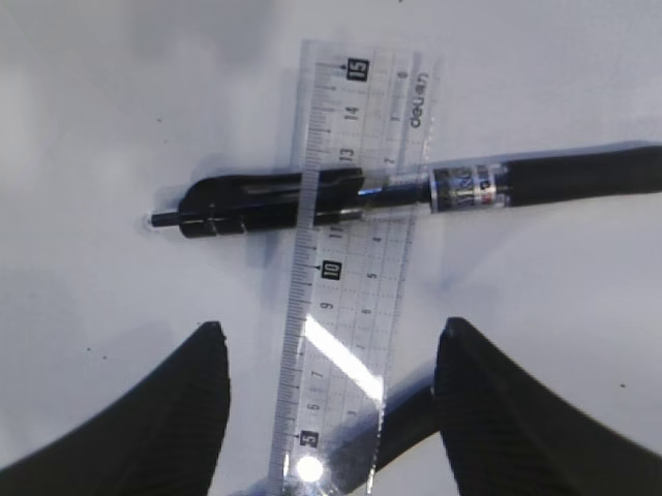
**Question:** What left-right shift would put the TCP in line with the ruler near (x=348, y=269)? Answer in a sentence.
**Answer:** I need to move sideways to line up with the ruler near (x=348, y=269), and the move is 0.006 m to the right.

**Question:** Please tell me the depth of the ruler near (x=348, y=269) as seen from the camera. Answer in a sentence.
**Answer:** As far as I can tell, the ruler near (x=348, y=269) is 0.131 m from the camera.

